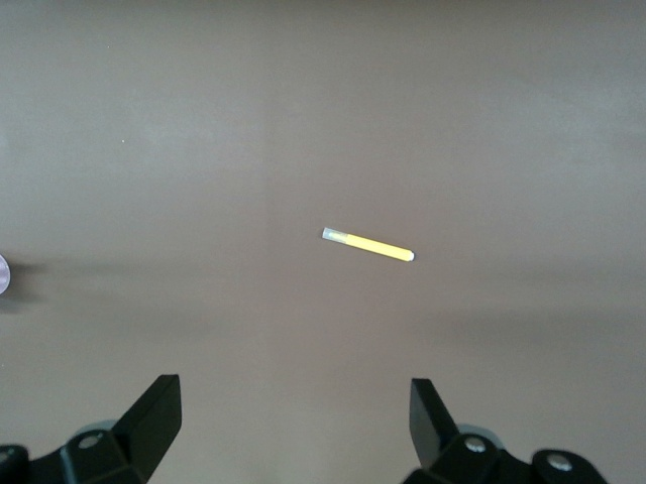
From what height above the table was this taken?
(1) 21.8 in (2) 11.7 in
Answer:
1
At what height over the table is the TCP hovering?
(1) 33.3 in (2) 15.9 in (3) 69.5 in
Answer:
2
